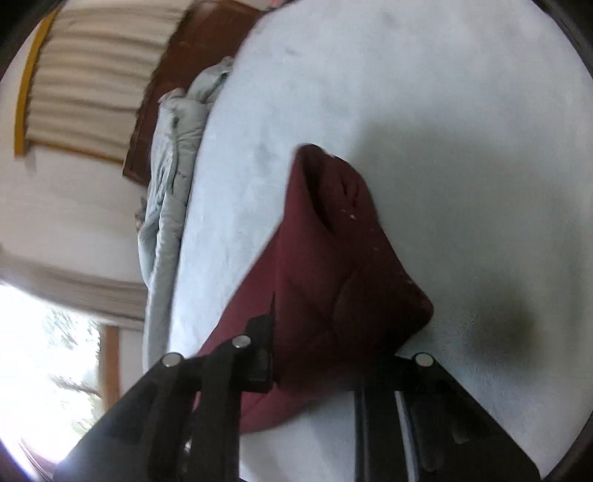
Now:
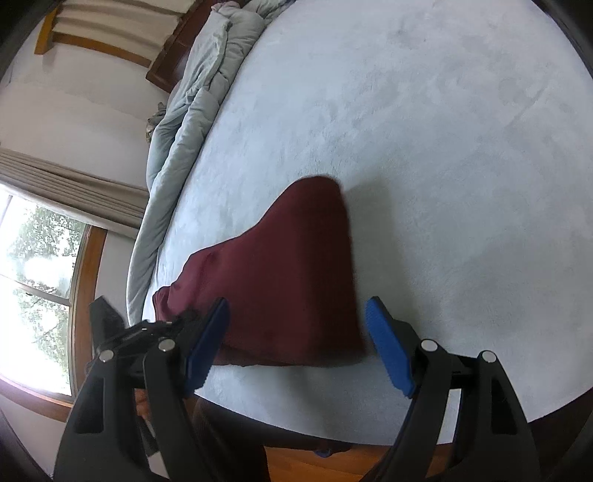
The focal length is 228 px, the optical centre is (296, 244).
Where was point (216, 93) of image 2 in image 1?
[180, 195]
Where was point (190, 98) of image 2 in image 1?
[159, 204]
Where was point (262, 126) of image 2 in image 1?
[202, 251]
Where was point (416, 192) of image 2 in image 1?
hidden
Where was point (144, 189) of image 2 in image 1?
[143, 285]
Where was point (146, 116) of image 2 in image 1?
[132, 212]
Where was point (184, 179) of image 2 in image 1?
[171, 282]
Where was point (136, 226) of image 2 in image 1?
[145, 320]
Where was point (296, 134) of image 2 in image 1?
[214, 272]
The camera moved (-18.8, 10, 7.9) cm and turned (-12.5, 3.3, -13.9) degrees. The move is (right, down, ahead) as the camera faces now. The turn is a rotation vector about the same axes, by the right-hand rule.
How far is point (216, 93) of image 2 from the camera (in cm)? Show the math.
Match in image 1: (180, 195)
Lens distortion: too large to triangulate
Depth by eye: about 87.3 cm
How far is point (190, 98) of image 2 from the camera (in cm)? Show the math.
Match in image 1: (159, 204)
Lens distortion: too large to triangulate
Depth by eye: about 89.1 cm
